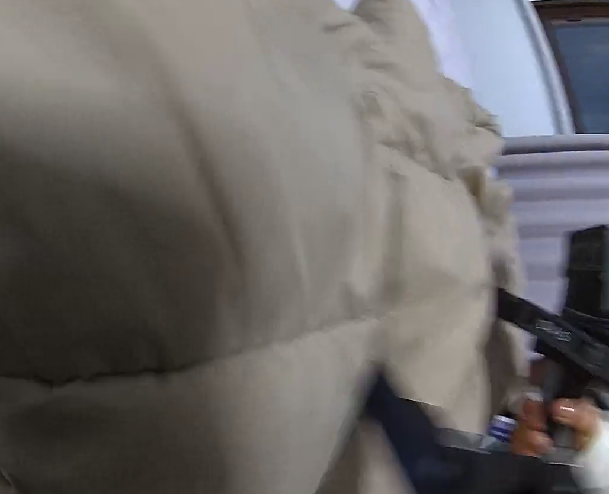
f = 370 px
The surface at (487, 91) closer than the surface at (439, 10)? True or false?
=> false
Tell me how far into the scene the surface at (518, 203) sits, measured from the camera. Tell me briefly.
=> Looks like 110.7 cm.
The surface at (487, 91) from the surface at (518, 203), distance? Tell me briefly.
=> Looks like 44.4 cm.
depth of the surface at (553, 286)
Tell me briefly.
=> 103.4 cm.
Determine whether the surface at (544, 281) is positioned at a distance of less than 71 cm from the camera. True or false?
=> false
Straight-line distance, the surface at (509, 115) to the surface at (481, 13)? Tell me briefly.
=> Roughly 48.7 cm.
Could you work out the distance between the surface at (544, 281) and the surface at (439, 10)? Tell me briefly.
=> The distance is about 92.0 cm.
